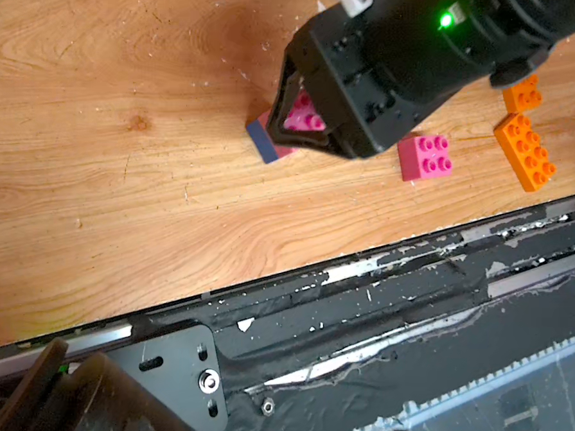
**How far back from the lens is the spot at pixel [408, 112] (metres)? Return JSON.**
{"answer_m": 0.231}

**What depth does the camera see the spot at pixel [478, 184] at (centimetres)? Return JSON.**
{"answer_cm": 43.7}

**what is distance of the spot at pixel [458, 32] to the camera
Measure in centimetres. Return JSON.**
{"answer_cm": 19.9}

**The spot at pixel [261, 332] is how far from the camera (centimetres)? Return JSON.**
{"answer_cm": 31.5}

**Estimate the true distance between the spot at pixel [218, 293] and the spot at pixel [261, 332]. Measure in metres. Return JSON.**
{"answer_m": 0.041}

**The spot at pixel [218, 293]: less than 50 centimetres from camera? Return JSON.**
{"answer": true}

